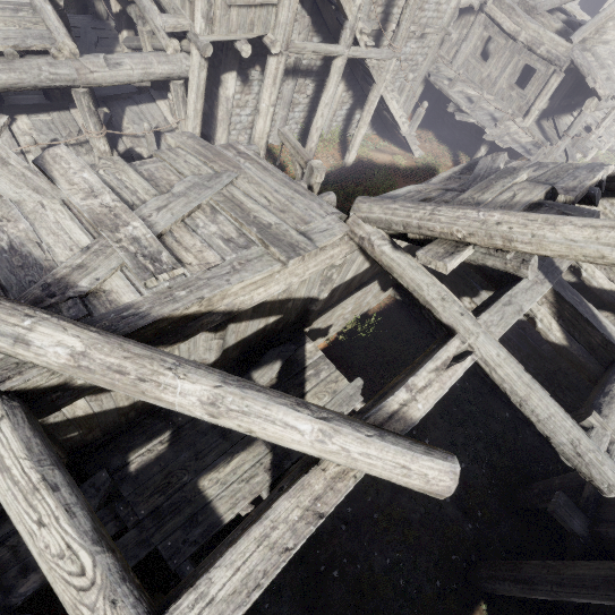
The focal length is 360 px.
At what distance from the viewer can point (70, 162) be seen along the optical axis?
16.9 feet

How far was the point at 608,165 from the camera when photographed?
633 centimetres

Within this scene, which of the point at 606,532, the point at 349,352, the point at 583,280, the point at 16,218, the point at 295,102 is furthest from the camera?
the point at 295,102

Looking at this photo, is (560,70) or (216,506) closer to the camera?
(216,506)

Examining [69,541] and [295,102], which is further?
[295,102]

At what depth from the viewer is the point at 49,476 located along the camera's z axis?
2687 mm

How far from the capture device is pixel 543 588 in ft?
20.2

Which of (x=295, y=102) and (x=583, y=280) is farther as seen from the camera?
(x=295, y=102)

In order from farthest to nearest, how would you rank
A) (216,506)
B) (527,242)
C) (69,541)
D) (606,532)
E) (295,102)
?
(295,102), (606,532), (216,506), (527,242), (69,541)

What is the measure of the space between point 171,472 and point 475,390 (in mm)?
9045

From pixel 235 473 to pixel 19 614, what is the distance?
9.64 feet

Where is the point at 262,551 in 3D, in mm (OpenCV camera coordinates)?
(-355, 1937, 2830)

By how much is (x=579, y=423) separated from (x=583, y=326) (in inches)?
75.7

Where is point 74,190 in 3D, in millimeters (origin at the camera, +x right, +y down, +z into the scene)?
(-2934, -1463, 4717)

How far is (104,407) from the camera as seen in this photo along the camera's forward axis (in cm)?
462

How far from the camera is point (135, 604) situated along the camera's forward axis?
2458 millimetres

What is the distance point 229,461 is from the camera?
19.3 feet

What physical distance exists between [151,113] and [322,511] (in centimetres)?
1257

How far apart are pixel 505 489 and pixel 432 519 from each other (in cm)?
246

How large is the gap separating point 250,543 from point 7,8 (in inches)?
445

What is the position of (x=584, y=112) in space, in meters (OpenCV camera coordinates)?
(11.90, -8.32, 15.42)

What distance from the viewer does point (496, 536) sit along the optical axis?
8.75 meters

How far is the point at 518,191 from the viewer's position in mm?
5482
